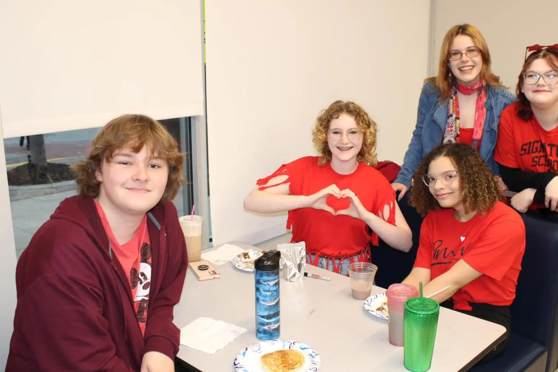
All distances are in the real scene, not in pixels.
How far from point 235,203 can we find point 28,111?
3.56ft

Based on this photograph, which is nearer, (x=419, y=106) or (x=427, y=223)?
(x=427, y=223)

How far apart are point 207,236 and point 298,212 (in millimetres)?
566

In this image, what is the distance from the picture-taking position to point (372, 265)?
6.06ft

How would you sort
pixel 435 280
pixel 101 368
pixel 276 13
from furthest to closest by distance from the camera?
pixel 276 13, pixel 435 280, pixel 101 368

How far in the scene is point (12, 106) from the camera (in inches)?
79.4

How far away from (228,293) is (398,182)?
1079 mm

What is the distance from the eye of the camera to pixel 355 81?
135 inches

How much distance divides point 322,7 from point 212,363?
2.26 metres

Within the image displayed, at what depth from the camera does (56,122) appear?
2129mm

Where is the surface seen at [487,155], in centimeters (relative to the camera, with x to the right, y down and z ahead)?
(93, -14, 244)

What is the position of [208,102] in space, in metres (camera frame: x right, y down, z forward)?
(-0.33, -0.39, 2.63)

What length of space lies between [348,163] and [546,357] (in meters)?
1.07

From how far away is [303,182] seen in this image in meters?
2.39

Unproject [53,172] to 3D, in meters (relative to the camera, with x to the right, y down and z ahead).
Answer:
(-0.89, -0.05, 2.26)

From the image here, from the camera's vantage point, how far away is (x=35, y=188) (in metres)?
2.22

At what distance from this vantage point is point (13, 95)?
6.61 feet

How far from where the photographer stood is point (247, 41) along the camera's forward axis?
2.76 metres

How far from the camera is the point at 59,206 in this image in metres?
1.53

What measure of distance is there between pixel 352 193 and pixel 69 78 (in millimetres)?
1148

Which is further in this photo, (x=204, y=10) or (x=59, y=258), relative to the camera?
(x=204, y=10)

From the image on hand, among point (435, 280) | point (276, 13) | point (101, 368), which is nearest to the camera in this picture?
point (101, 368)

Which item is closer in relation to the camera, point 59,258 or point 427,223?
point 59,258
